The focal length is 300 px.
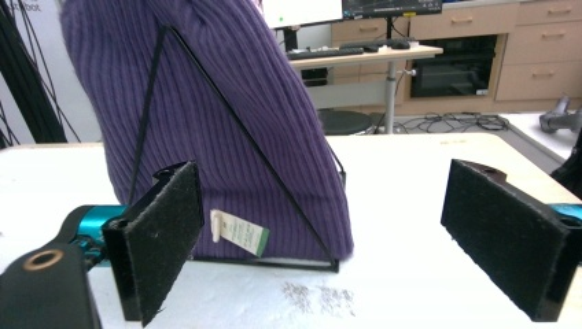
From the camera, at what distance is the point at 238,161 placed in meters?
0.217

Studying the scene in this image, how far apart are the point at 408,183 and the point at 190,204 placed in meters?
0.291

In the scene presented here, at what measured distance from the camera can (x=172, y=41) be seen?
0.181 metres

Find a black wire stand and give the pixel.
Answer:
[257,148]

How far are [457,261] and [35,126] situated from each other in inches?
61.27

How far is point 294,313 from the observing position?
7.71 inches

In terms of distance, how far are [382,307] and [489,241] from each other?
0.134 meters

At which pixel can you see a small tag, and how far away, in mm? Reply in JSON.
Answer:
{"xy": [238, 232], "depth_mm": 229}

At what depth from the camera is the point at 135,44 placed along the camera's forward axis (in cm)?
18.9

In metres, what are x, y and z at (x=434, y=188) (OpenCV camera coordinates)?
(0.154, 0.025, 0.317)

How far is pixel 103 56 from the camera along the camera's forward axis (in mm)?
195

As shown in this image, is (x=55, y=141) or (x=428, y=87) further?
(x=428, y=87)

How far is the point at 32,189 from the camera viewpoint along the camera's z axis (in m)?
0.406

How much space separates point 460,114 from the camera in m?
2.375

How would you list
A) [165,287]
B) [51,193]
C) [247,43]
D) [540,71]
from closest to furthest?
[165,287] → [247,43] → [51,193] → [540,71]

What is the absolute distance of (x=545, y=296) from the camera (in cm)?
6.5

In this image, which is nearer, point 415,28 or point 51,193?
point 51,193

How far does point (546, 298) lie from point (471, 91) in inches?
107.32

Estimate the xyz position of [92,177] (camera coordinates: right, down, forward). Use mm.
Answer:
(-284, 18, 426)
